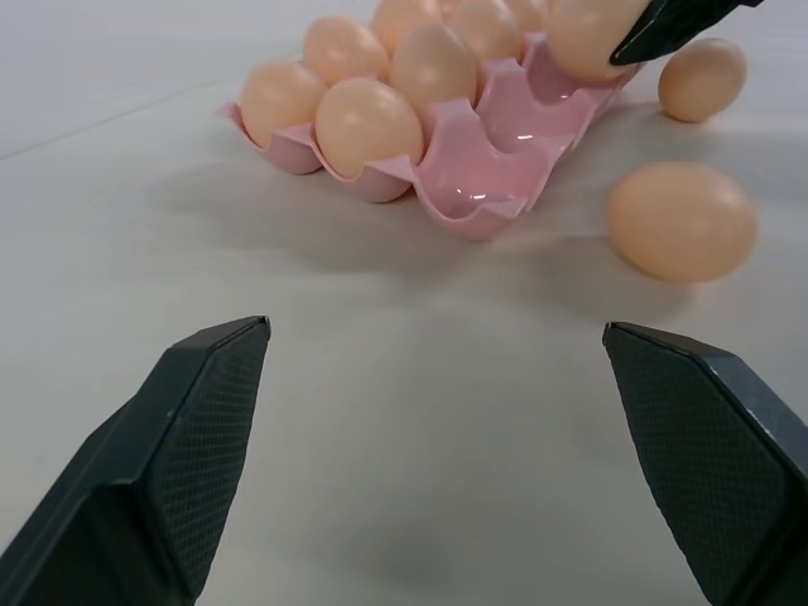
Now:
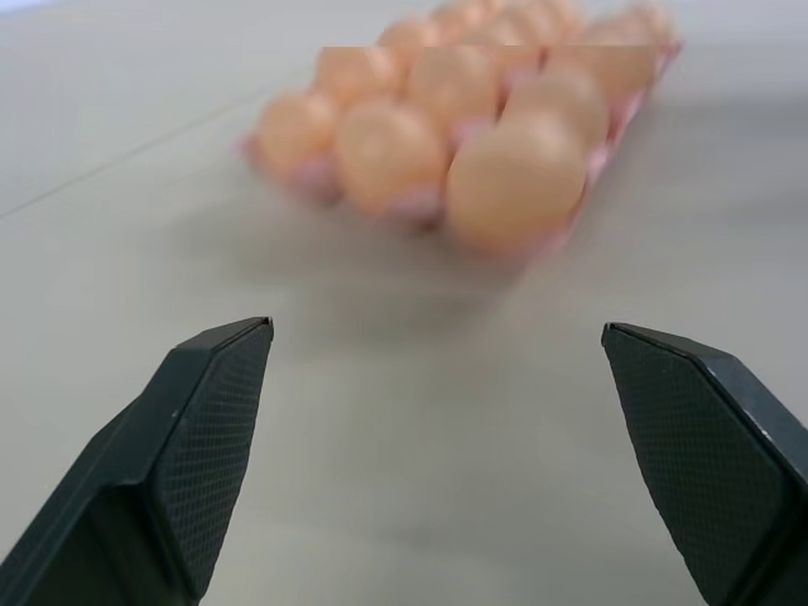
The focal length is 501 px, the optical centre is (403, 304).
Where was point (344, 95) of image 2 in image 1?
[329, 69]
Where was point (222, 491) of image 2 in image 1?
on the gripper
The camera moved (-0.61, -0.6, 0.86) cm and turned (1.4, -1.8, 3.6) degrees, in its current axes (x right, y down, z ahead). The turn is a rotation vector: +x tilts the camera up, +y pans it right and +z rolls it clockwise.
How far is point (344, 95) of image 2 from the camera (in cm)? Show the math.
Same point in image 1: (329, 69)
Lens distortion: small
Corrected for the turn = (329, 69) rotated by (-1.4, 1.8, -3.6) degrees = (332, 89)
Parallax in x = 332 - 344 = -12 px
Pixels from centre = 332 - 403 = -71 px
Depth = (focal length * move right - pixels from centre * move ahead) / parallax = (501 * (-0.61) - (-71) * 0.86) / (-12) = (-305.61 - (-61.06)) / (-12) = -244.55 / (-12) = 20.4 cm
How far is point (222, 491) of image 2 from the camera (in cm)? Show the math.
Same point in image 1: it moves with the camera, so can't triangulate
Estimated depth ≈ 7.4 cm
